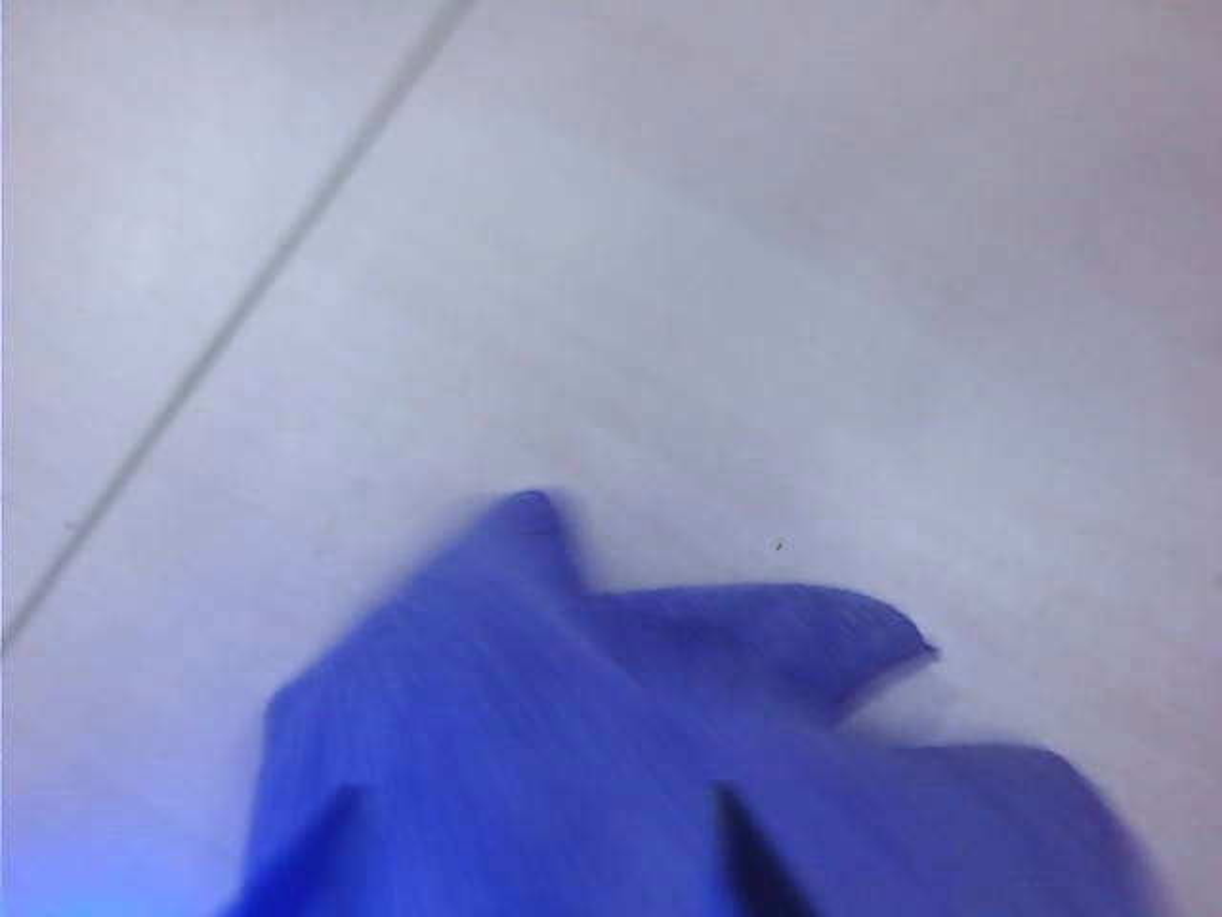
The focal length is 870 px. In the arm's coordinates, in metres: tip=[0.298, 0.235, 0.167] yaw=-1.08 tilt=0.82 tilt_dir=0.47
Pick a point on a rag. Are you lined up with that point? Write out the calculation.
Rag: at (631, 767)
Spot straight below the gripper: (577, 739)
Offset right in the picture: about 0.012 m
Offset up in the picture: about -0.007 m
Picture right, in the arm's axes = (cos(yaw), sin(yaw)) = (cos(-1.08), sin(-1.08)) = (0.471, -0.882)
Picture up, in the arm's axes = (-sin(yaw), cos(yaw)) = (0.882, 0.471)
Move = offset right * picture right + offset up * picture up = 0.012 * (0.471, -0.882) + (-0.007) * (0.882, 0.471) = (-0.001, -0.014) m
Target = tip + move = (0.298, 0.235) + (-0.001, -0.014) = (0.297, 0.221) m
Distance to move = sqrt((-0.001)^2 + (-0.014)^2) = 0.014 m
Lined up (within 0.02 m)? 0.014 < 0.02, so yes
